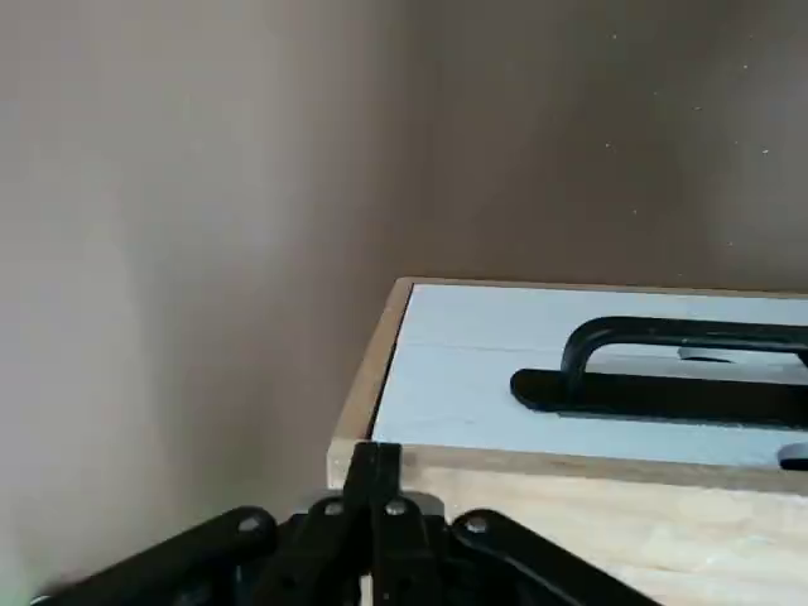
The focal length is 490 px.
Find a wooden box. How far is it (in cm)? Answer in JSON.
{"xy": [688, 511], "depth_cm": 15.8}
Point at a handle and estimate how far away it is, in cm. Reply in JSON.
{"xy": [596, 333], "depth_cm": 18.4}
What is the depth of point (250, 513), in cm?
10.7
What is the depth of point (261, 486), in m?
0.44
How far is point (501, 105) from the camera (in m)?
0.31
